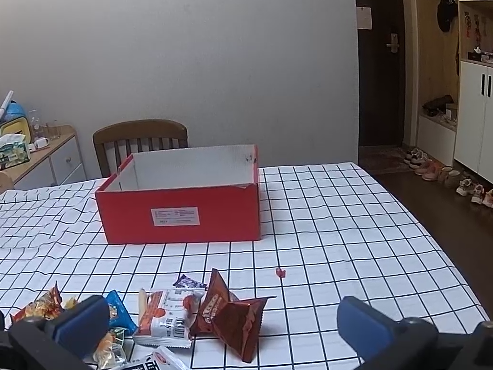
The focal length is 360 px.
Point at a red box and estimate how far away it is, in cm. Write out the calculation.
Position in the image: (180, 194)
Edge pixels: (95, 197), (258, 192)
Size in the image = sqrt((258 - 95)**2 + (197 - 192)**2) = 163 px
Actual size ~ 27.1 cm
Depth = focal length * actual size / size in the image = 360 * 27.1 / 163 = 59.9 cm
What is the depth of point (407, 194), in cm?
231.5
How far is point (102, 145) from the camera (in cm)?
146.7
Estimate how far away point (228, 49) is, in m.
1.33
